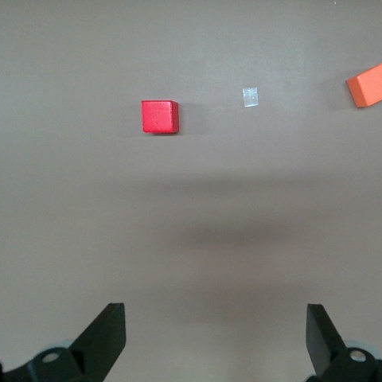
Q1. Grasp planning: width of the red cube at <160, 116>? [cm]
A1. 6.1

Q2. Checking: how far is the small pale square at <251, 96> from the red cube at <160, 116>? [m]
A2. 0.155

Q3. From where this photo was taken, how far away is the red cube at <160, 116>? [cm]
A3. 48.3

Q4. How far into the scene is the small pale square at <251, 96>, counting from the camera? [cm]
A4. 52.1

